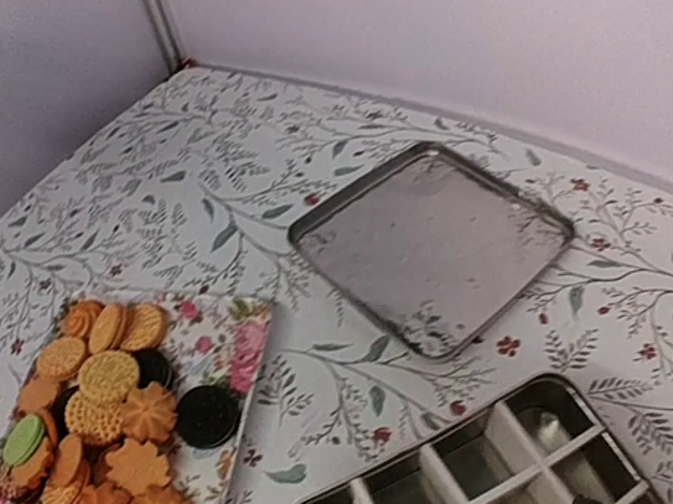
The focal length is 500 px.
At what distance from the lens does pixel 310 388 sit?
1.112ft

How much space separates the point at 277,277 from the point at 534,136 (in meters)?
0.310

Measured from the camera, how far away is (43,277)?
467mm

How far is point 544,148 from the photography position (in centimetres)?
47.2

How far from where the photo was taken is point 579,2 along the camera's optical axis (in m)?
0.376

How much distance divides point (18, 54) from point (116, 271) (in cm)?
38.9

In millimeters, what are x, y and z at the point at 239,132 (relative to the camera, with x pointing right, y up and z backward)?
(-114, 141, -571)

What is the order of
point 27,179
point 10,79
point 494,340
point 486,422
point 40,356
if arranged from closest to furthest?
point 486,422 → point 494,340 → point 40,356 → point 10,79 → point 27,179

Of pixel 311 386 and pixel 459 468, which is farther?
pixel 311 386

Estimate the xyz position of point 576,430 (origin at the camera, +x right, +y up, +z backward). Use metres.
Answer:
(0.143, -0.104, -0.260)

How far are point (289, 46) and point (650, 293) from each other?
52.5 cm

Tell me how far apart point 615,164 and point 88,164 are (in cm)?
62.5

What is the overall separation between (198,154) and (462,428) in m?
0.431

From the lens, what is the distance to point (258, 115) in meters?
0.591

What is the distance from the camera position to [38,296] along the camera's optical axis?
0.450 m

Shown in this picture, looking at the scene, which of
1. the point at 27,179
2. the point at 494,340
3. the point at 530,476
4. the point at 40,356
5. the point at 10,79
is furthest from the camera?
the point at 27,179

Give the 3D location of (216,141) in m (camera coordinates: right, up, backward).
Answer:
(-0.141, 0.131, -0.568)

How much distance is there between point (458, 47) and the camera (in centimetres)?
49.1

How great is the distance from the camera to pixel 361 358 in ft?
1.145

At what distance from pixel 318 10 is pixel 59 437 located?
52.7cm

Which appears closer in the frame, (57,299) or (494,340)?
(494,340)

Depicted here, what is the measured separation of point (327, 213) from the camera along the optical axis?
0.448 meters

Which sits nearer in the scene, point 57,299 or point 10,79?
point 57,299
